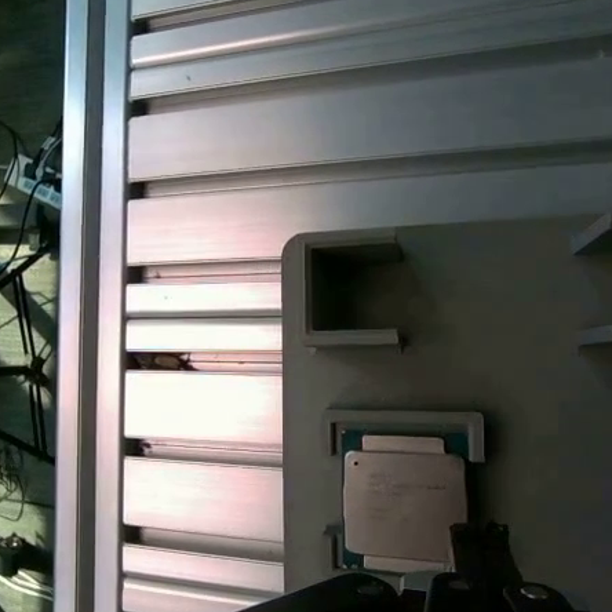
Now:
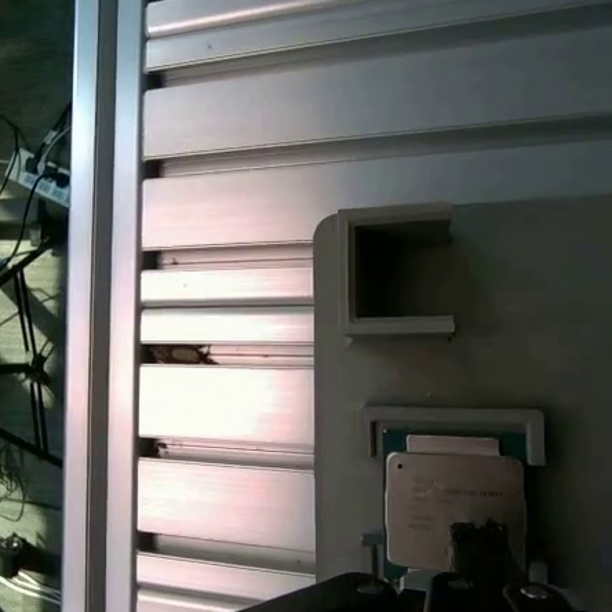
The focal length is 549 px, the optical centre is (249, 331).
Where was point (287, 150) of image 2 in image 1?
[258, 175]
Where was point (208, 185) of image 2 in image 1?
[187, 205]
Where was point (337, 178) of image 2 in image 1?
[303, 200]
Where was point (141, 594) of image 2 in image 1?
[126, 583]
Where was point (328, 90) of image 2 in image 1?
[295, 120]
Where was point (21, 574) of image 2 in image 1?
[20, 573]
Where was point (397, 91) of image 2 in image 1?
[357, 121]
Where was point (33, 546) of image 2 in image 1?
[33, 545]
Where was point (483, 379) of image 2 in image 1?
[432, 384]
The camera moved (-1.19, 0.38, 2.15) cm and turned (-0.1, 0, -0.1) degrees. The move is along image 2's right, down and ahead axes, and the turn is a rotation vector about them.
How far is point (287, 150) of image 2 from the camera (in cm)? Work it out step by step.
Same point in image 1: (258, 175)
Lens distortion: small
With the camera's turn undone = (258, 175) rotated by (0.1, 0, 0.1) degrees = (258, 174)
Shift in x = 258 - 287 = -29 px
Pixels from centre = 258 - 249 = 9 px
Depth = (focal length * move right - pixels from centre * move ahead) / shift = (549 * (-1.19) - 9 * 2.15) / (-29) = (-653.31 - 19.35) / (-29) = -672.66 / (-29) = 23.2 cm
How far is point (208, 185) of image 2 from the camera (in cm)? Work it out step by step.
Same point in image 1: (187, 205)
Lens distortion: small
With the camera's turn undone = (187, 205) rotated by (0.1, 0, 0.1) degrees = (187, 204)
Shift in x = 187 - 208 = -21 px
Pixels from centre = 187 - 249 = -62 px
Depth = (focal length * move right - pixels from centre * move ahead) / shift = (549 * (-1.19) - (-62) * 2.15) / (-21) = (-653.31 - (-133.3)) / (-21) = -520.01 / (-21) = 24.8 cm
